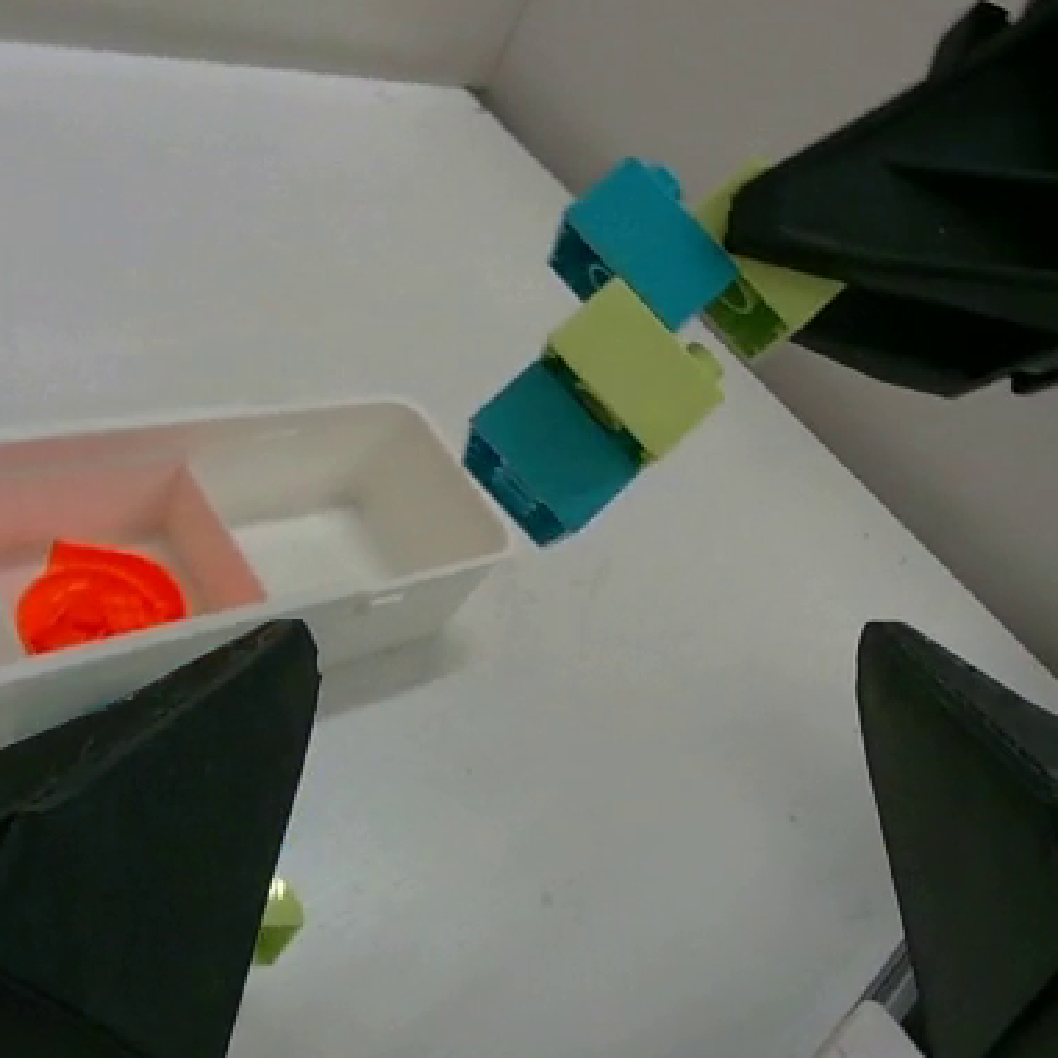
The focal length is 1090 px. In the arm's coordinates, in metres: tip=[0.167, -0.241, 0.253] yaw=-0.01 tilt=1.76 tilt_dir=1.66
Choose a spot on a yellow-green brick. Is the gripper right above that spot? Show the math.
Yellow-green brick: at (651, 384)
Going straight down, the gripper lands: below the picture
Offset right in the picture ≈ 0.005 m
Offset up in the picture ≈ 0.062 m
Picture right, in the arm's axes = (cos(yaw), sin(yaw)) = (cos(-0.01), sin(-0.01)) = (1.000, -0.010)
Picture up, in the arm's axes = (-sin(yaw), cos(yaw)) = (0.010, 1.000)
Move = offset right × picture right + offset up × picture up = 0.005 × (1.000, -0.010) + 0.062 × (0.010, 1.000) = (0.006, 0.062) m
Goal = tip + move = (0.167, -0.241) + (0.006, 0.062) = (0.173, -0.179) m
Distance to move = √(0.006² + 0.062²) = 0.062 m
Lined up (within 0.02 m)? 0.062 ≥ 0.02, so no
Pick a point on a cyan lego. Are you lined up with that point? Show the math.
Cyan lego: at (540, 454)
Going straight down, the gripper lands: below the picture
Offset right in the picture ≈ -0.007 m
Offset up in the picture ≈ 0.059 m
Picture right, in the arm's axes = (cos(yaw), sin(yaw)) = (cos(-0.01), sin(-0.01)) = (1.000, -0.010)
Picture up, in the arm's axes = (-sin(yaw), cos(yaw)) = (0.010, 1.000)
Move = offset right × picture right + offset up × picture up = -0.007 × (1.000, -0.010) + 0.059 × (0.010, 1.000) = (-0.006, 0.059) m
Goal = tip + move = (0.167, -0.241) + (-0.006, 0.059) = (0.161, -0.182) m
Distance to move = √((-0.006)² + 0.059²) = 0.059 m
Lined up (within 0.02 m)? 0.059 ≥ 0.02, so no
